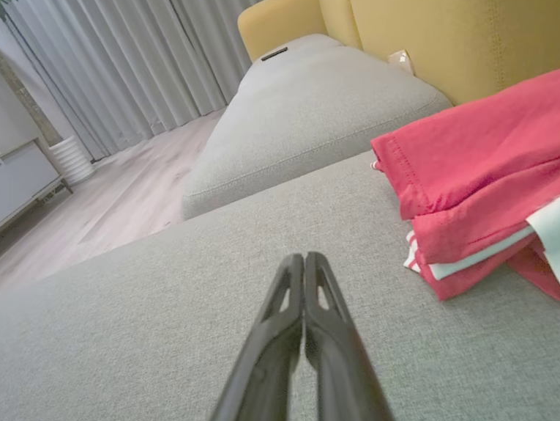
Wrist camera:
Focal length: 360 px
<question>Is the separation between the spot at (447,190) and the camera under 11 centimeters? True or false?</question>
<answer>False</answer>
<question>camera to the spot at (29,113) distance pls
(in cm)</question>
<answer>317.3</answer>
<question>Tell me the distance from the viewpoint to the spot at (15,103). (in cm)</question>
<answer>322.8</answer>
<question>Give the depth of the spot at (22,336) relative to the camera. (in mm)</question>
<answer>367</answer>
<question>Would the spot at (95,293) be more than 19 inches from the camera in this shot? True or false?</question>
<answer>False</answer>
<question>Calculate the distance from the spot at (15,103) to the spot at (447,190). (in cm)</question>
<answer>394.4</answer>
